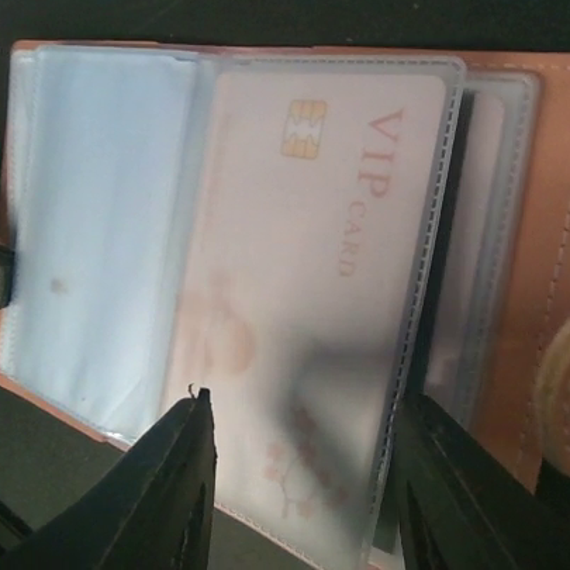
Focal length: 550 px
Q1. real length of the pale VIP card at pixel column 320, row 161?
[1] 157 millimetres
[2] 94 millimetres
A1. [2]

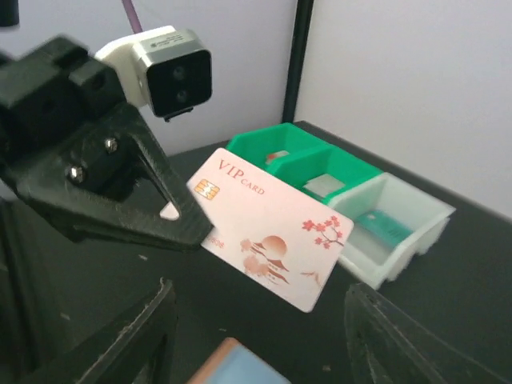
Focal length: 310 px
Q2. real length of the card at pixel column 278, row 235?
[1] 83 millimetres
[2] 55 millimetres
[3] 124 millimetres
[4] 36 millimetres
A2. [1]

